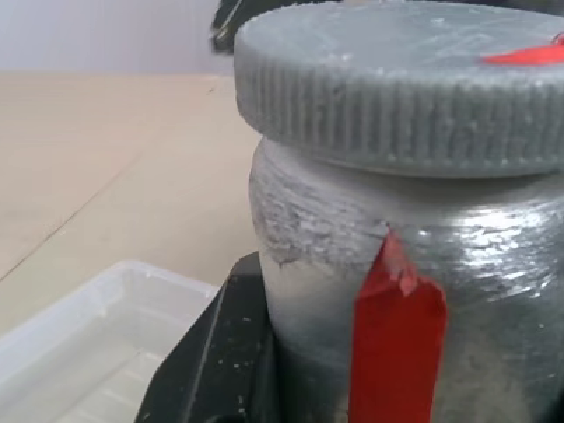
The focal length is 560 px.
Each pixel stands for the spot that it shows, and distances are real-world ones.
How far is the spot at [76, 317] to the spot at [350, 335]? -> ~258 mm
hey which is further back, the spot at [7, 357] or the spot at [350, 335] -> the spot at [7, 357]
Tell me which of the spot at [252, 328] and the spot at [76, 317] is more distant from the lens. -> the spot at [76, 317]
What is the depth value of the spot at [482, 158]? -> ~51 mm
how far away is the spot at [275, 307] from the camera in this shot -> ~68 mm
